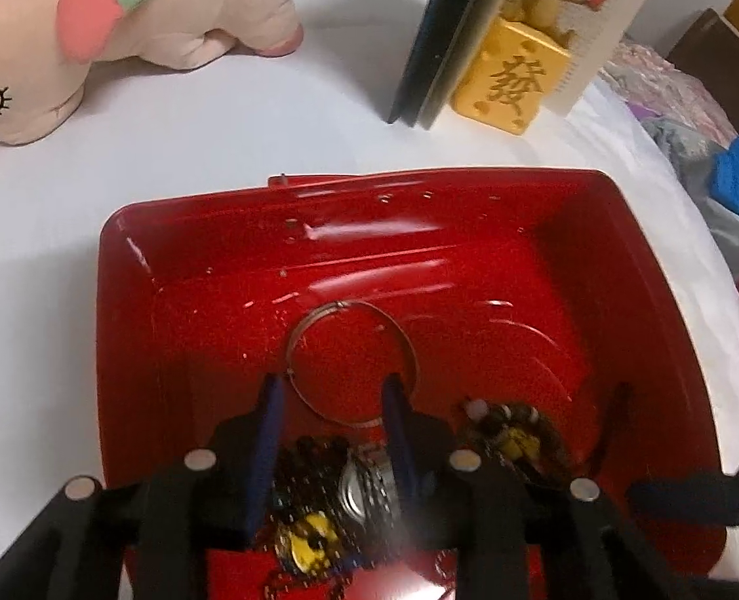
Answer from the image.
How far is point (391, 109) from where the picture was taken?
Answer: About 25.3 cm
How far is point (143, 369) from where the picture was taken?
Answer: About 14.3 cm
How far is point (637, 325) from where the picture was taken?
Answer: About 18.8 cm
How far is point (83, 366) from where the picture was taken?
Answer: About 15.5 cm
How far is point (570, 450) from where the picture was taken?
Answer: About 19.2 cm
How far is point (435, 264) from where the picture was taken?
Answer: About 22.0 cm
